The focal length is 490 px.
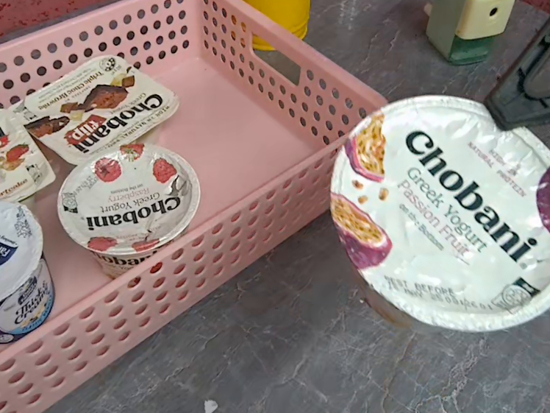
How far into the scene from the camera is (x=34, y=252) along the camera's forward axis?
0.957 ft

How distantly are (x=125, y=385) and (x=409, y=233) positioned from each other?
0.700 feet

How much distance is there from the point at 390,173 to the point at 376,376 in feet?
0.553

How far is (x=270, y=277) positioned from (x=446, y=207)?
192 millimetres

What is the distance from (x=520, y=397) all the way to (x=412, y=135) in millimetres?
205

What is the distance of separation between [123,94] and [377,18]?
1.107 feet

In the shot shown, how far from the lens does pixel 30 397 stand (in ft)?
0.904

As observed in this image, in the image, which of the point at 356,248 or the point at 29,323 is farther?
the point at 29,323

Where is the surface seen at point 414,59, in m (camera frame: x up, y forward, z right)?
(0.152, 0.555, 0.153)

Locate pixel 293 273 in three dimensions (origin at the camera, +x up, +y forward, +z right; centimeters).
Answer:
(-4.7, 37.3, 1.3)

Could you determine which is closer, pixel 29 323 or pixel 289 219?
pixel 29 323

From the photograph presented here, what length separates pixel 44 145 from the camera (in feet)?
1.258

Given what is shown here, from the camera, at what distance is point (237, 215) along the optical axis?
12.29 inches

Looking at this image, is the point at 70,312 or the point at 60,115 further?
the point at 60,115

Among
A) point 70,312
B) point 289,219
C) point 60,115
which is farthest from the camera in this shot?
point 60,115

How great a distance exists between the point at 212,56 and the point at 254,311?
278 millimetres

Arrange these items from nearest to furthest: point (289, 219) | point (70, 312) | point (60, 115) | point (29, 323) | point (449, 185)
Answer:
point (449, 185)
point (70, 312)
point (29, 323)
point (289, 219)
point (60, 115)

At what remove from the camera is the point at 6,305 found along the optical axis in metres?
0.281

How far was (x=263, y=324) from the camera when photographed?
345 mm

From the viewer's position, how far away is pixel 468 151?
20.9 cm

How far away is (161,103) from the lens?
1.374 feet

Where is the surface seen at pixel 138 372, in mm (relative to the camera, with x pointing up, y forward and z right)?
(-100, 320, -89)

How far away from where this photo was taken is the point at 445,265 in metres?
0.188
